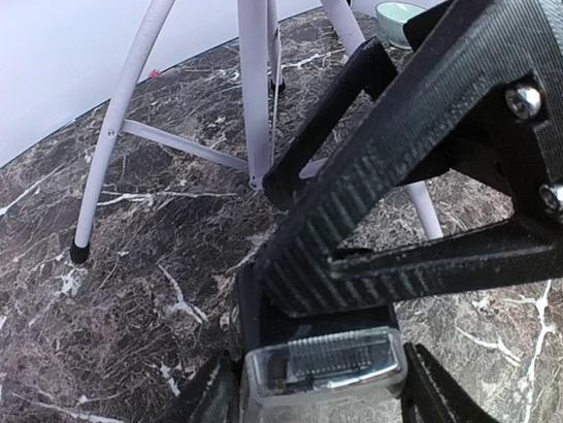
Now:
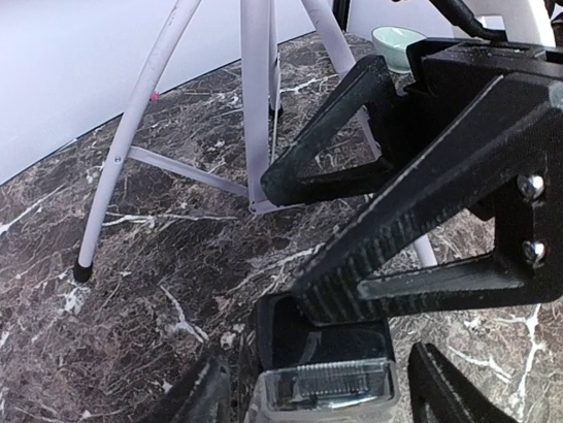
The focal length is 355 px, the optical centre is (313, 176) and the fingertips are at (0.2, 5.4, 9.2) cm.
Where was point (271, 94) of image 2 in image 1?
[272, 68]
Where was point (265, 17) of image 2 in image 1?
out of view
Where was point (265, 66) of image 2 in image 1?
[264, 36]
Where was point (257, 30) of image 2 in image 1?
out of view
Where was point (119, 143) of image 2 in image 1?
[112, 116]
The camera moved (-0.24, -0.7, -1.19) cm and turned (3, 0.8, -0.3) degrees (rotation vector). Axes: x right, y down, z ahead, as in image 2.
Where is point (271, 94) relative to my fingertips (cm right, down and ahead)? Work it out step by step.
Same point in image 1: (272, 68)
Lens distortion: small
With the camera's turn undone = (272, 68) rotated by (-3, -0.8, 0.3) degrees = (268, 88)
Parallax in y = 88 - 94 = -6 px, too small to triangulate
Depth by eye ≈ 31.8 cm
Right of the camera ≈ -3.8 cm
Down from the camera ≈ -7.5 cm
From the fingertips = (right, down, depth) - fingertips = (-3.8, -7.5, 31.8) - (0.2, 5.4, 9.2) = (-4.0, -12.9, 22.6) cm
Would closing now pinch that exact spot? no
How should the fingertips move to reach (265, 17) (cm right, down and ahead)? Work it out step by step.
Same point in image 1: out of view, so can't triangulate
Depth by eye ≈ 20.6 cm
Right of the camera ≈ -3.0 cm
Down from the camera ≈ -10.0 cm
From the fingertips = (right, down, depth) - fingertips = (-3.0, -10.0, 20.6) - (0.2, 5.4, 9.2) = (-3.2, -15.4, 11.4) cm
Would closing now pinch that exact spot? no
